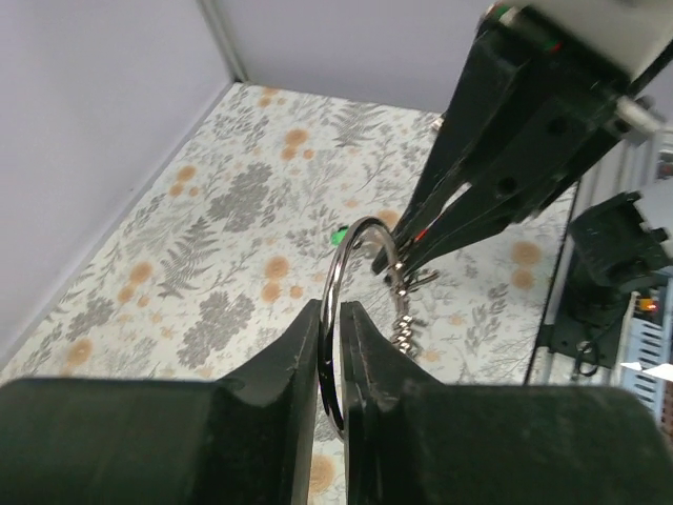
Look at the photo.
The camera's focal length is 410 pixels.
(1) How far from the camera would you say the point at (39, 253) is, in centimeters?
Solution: The depth is 66.1 centimeters.
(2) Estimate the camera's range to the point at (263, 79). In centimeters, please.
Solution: 91.9 centimeters or so.
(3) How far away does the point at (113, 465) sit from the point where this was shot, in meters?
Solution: Around 0.029 meters.
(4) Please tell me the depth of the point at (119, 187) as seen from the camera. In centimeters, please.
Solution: It's roughly 75.9 centimeters from the lens.
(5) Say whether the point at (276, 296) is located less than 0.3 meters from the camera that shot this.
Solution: No.
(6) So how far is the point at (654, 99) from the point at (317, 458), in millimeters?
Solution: I'd say 679 millimeters.
